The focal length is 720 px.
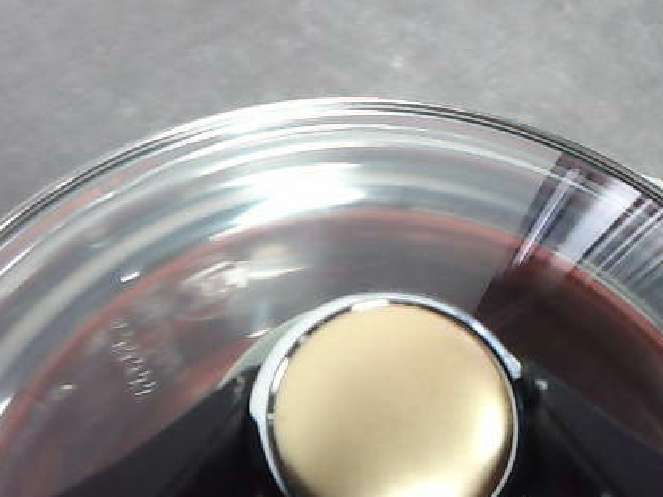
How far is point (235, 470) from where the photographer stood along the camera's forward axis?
10.7 cm

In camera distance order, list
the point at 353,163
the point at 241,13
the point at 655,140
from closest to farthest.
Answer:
the point at 353,163 → the point at 655,140 → the point at 241,13

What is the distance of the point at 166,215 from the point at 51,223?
0.091 ft

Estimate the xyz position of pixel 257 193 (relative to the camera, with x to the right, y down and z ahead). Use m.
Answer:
(-0.021, -0.015, 0.204)

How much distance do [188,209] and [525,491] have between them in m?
0.121

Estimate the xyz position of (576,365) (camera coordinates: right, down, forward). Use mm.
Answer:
(64, 31, 187)

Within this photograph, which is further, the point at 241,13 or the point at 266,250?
the point at 241,13

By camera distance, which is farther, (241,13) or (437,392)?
(241,13)

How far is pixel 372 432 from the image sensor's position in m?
0.105

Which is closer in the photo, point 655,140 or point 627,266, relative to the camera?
point 627,266

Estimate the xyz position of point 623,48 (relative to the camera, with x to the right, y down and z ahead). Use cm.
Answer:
(19.5, -13.4, 46.9)

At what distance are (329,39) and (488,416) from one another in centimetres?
40.5

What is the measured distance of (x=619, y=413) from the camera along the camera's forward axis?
179mm

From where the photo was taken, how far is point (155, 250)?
0.194m

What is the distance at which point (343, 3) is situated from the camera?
1.633 ft

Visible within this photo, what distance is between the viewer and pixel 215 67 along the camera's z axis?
461mm

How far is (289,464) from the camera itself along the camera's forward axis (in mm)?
103

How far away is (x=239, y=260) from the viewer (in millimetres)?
200

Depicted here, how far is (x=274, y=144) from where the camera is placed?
210mm

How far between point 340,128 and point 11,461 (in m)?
0.121

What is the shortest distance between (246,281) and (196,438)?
99 mm

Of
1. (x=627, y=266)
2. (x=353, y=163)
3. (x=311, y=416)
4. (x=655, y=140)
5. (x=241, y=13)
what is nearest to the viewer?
(x=311, y=416)
